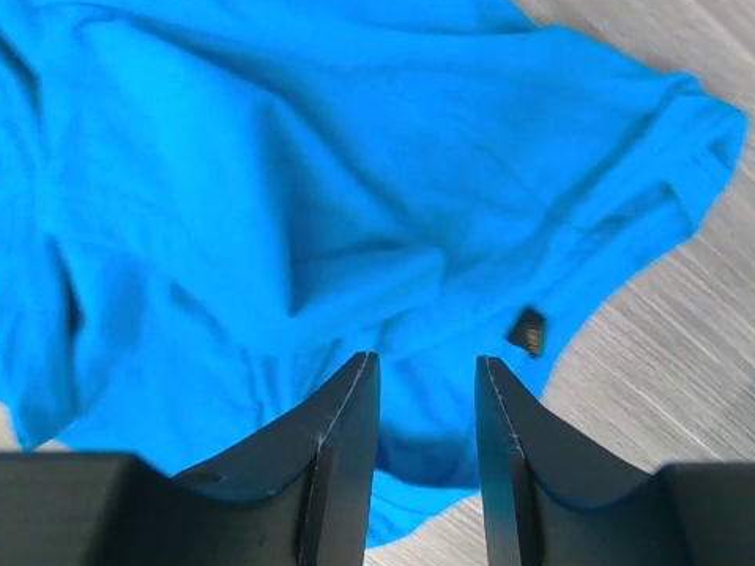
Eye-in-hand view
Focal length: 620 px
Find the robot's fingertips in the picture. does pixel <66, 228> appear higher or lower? higher
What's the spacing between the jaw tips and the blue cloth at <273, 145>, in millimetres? 98 millimeters
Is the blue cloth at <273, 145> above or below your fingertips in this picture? above
